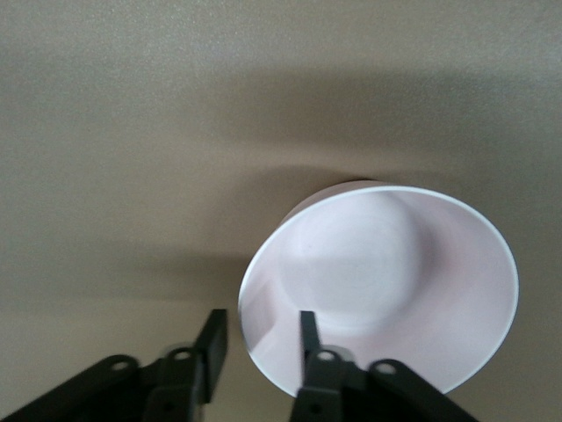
### The spot at 306,210 and the pink bowl at 385,281: distance? Tell me briefly.
approx 8.4 cm

### Could you figure out which of the pink bowl at 385,281 and the spot at 75,22 is farther away? Tell me briefly.
The pink bowl at 385,281, I'd say.

### depth of the spot at 225,56
Tell me briefly.
Looks like 14.7 cm.

### Work out which of the spot at 96,360 and the spot at 402,85 is closer to the camera. Answer in a sentence.
The nearer one is the spot at 402,85.

### Which is nearest the camera out of the spot at 306,210 and the spot at 154,178? Answer in a sentence.
The spot at 306,210 is in front.

